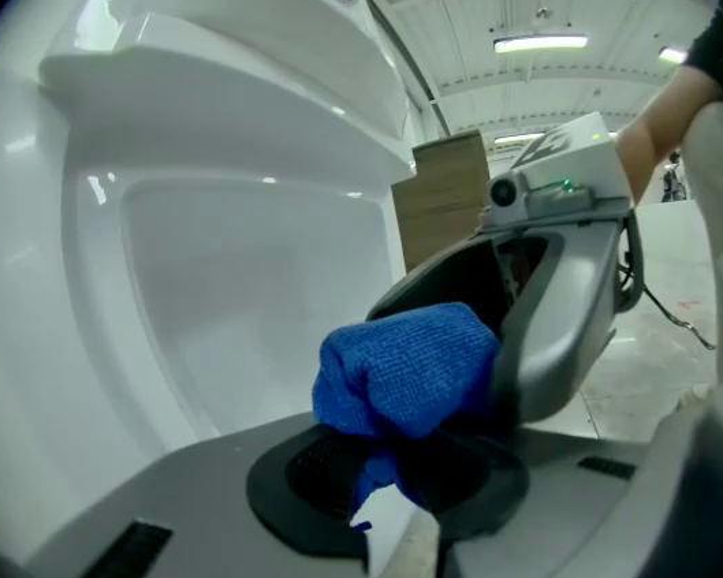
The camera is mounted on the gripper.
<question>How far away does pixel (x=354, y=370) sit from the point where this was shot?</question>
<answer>Relative to the camera, pixel (x=354, y=370) sits at a depth of 2.8 inches.</answer>
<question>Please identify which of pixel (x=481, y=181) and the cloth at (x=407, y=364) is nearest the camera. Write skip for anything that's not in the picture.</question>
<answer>For pixel (x=481, y=181) versus the cloth at (x=407, y=364), closer to the camera is the cloth at (x=407, y=364).</answer>
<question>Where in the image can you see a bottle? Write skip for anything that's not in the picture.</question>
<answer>skip</answer>
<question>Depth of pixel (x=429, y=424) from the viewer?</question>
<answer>Pixel (x=429, y=424) appears at a camera distance of 2.5 inches.</answer>
